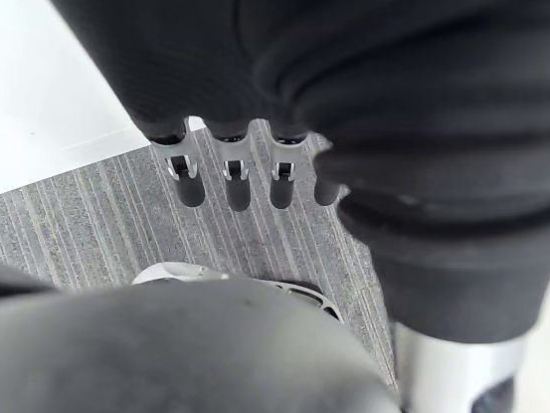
* **closest to lens, pixel (427, 243) or pixel (375, 303):** Pixel (427, 243)
* **pixel (423, 230) camera range:** 0.051 m
* **pixel (442, 378) depth:** 0.059 m
* **farther object (pixel (237, 125) | pixel (443, 274)):** Pixel (237, 125)
